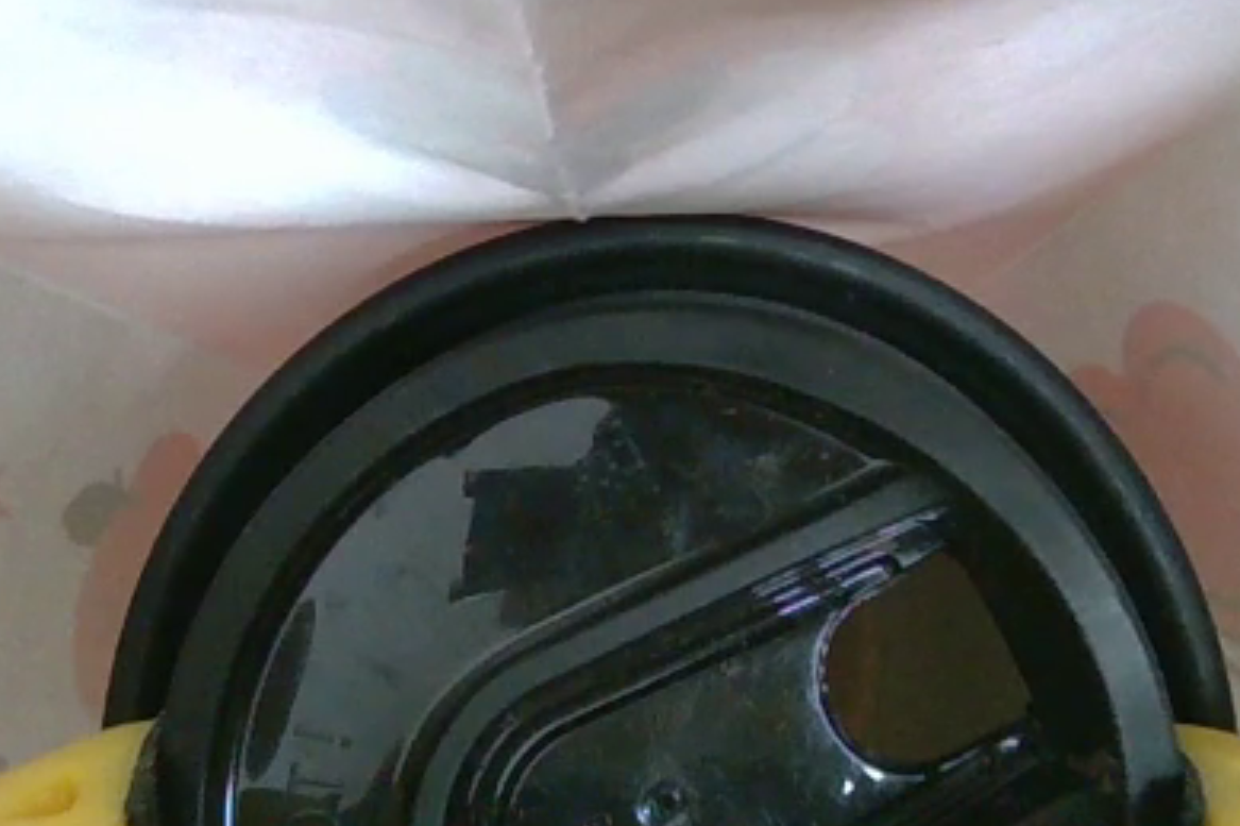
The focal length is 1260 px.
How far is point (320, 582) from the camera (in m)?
0.087
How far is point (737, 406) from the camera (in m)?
0.088
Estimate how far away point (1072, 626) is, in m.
0.083
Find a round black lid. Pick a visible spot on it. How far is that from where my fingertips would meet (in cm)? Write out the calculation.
Where the fingertips would meet: pixel (673, 796), depth ≈ 9.4 cm
Round black lid: pixel (667, 652), depth ≈ 8.4 cm
Forward = object depth - fingertip depth = 8.4 - 9.4 = -1.0 cm
Right of the fingertips ≈ -0.1 cm
Down from the fingertips ≈ -1.3 cm
Straight-line distance = √(forward² + right² + down²) = √((-1.0)² + (-0.1)² + (-1.3)²) = 1.6 cm
